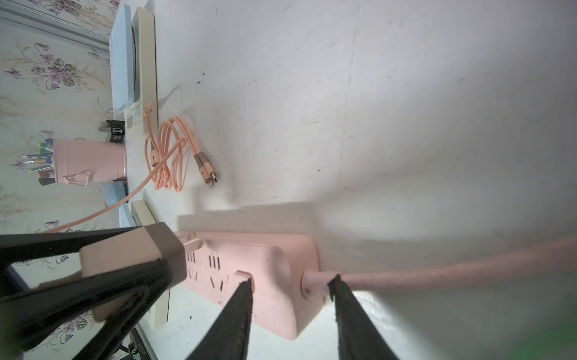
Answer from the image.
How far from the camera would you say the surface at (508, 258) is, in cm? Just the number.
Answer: 6.6
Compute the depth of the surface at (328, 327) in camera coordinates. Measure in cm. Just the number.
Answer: 11.6
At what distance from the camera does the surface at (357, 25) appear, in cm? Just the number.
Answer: 9.5
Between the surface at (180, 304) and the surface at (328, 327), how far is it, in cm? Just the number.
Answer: 25.0
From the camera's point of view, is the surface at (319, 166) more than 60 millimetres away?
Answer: yes
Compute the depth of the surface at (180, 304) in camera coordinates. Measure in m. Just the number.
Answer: 0.277
